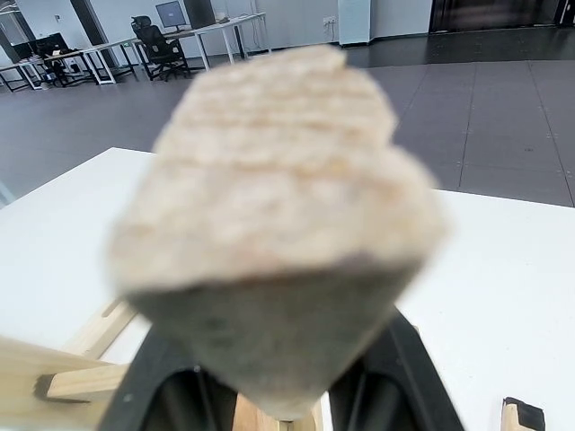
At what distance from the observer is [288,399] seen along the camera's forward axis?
2.97 inches

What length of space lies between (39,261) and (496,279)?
623 millimetres

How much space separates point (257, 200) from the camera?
42 millimetres

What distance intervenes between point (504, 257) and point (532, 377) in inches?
5.17

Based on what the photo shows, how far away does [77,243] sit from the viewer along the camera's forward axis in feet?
1.467

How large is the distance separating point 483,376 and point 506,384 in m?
0.015

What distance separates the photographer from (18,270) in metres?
0.418

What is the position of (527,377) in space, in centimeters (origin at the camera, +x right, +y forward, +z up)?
(19.1, 21.3, -11.7)

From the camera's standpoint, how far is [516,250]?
30.3 cm

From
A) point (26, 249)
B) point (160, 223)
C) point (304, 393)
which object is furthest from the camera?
point (26, 249)

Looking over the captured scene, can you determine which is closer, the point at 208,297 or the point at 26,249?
the point at 208,297

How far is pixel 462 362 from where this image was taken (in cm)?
23.0

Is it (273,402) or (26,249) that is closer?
(273,402)

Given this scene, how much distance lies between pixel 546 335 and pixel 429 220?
0.296 metres

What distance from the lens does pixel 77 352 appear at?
279 millimetres

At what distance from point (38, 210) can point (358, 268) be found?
0.737 m

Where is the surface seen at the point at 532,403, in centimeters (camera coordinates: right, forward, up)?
(18.4, 20.0, -13.0)

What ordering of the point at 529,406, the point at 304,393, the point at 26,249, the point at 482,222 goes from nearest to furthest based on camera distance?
the point at 304,393, the point at 529,406, the point at 482,222, the point at 26,249

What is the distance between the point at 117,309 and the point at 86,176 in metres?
0.494

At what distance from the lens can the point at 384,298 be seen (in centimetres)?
4.5

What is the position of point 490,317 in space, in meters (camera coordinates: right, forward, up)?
(0.190, 0.254, -0.081)

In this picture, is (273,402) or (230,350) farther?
(273,402)

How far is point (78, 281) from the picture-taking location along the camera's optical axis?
37.9 cm
